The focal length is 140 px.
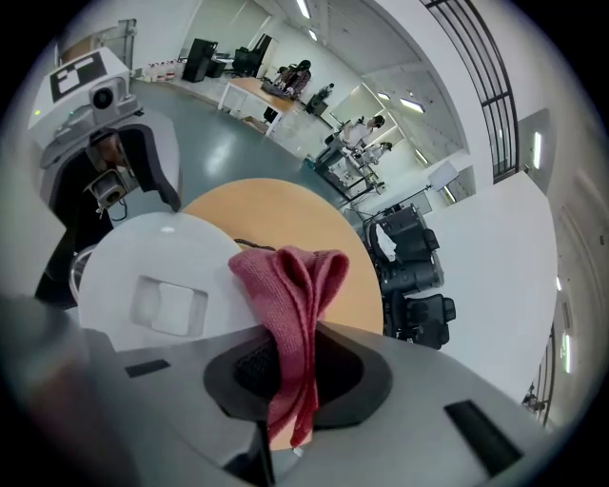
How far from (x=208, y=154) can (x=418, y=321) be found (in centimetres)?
356.7

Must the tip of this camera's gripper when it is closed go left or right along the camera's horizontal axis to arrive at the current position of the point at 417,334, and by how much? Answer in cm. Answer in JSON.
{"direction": "right", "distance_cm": 150.1}

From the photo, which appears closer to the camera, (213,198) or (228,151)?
(213,198)

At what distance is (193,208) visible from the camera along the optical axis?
0.328 m

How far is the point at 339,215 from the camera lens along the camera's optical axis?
0.763 m

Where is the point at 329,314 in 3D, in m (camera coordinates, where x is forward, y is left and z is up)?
(0.523, -0.113, -0.246)

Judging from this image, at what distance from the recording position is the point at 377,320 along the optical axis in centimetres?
70.3

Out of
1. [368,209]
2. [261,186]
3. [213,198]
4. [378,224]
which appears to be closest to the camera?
[213,198]

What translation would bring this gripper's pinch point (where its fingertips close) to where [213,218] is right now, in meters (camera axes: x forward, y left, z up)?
(0.250, 0.230, 0.141)

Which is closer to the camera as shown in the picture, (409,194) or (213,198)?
(213,198)

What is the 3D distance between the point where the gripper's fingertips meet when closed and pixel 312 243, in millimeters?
473

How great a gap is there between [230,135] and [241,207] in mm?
2045

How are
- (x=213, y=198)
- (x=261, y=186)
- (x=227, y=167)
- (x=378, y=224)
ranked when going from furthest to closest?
1. (x=378, y=224)
2. (x=227, y=167)
3. (x=261, y=186)
4. (x=213, y=198)

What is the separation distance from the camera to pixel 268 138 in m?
2.035

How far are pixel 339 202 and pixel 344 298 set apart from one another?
2307 millimetres

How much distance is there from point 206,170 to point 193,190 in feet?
1.006

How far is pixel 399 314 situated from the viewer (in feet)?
5.727

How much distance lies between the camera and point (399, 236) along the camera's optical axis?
6.955 feet

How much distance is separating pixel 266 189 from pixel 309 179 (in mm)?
2018

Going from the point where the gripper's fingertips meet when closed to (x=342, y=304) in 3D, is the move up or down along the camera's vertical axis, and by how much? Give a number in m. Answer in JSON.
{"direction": "down", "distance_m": 0.177}

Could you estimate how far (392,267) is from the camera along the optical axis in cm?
208.9

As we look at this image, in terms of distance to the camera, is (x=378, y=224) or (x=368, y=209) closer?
(x=378, y=224)

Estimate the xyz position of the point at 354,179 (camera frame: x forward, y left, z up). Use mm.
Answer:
(2784, -1148, 1511)

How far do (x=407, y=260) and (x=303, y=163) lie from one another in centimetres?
233.7

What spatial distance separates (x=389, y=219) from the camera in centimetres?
234.9

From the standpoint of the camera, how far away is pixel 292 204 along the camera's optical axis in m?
0.562

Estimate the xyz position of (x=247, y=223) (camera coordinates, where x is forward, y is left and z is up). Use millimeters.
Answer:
(418, 158, 82)
